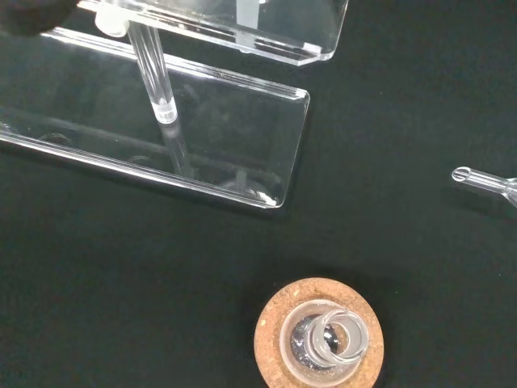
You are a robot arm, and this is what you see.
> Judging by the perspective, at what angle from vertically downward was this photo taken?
18°
